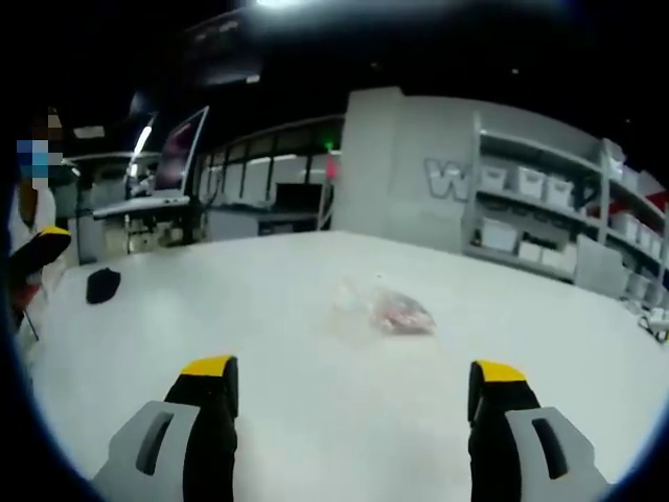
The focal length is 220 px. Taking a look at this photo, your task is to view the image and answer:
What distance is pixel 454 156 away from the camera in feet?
5.469

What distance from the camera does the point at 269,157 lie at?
2.996m

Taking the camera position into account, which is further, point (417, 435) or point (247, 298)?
point (247, 298)

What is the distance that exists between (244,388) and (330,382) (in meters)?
0.059

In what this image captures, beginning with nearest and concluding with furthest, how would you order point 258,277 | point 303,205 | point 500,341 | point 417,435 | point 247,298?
point 417,435 → point 500,341 → point 247,298 → point 258,277 → point 303,205

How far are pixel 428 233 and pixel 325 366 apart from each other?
6.269 feet

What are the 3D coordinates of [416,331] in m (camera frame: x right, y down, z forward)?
(0.072, 0.075, 0.210)

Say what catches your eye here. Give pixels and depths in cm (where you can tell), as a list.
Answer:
- small clear resealable bag (385, 311)
- laptop (167, 157)
- white table (261, 345): 16.0 cm

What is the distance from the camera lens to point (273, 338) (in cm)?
17.4

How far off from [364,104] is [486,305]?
2.355 metres

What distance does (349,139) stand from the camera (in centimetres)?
204.2

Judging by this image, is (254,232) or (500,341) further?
(254,232)

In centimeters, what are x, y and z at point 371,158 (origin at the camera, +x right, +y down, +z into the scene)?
(24.3, -97.2, 198.0)

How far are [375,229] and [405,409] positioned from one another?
2.016 metres

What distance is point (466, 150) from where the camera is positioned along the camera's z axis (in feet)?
5.278

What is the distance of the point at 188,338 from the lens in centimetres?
14.4

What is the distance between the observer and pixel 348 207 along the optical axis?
215.4 cm

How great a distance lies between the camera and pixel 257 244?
0.545m
